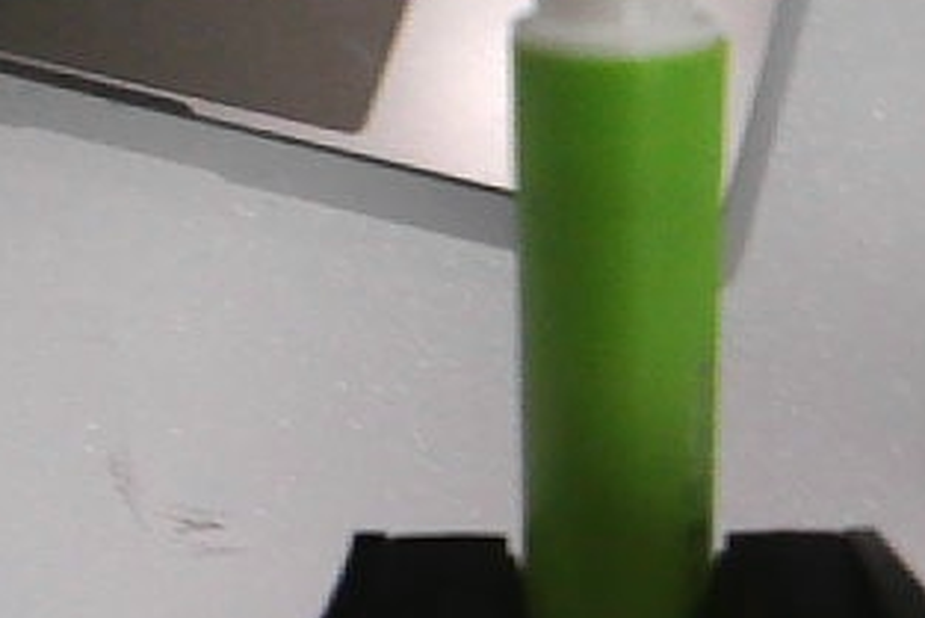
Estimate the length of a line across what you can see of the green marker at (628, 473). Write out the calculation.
Real span ~ 1.4 cm
Edge pixels: (524, 473), (713, 473)
Apparent span = 713 - 524 = 189 px
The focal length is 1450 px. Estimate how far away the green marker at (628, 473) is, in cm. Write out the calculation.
Distance = focal length * real span / apparent span = 1450 * 1.4 / 189 = 10.7 cm
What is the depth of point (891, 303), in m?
0.315
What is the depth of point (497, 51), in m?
0.336
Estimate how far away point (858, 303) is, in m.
0.316
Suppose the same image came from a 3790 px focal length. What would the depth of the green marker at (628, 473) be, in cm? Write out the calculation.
Distance = focal length * real span / apparent span = 3790 * 1.4 / 189 = 28.1 cm
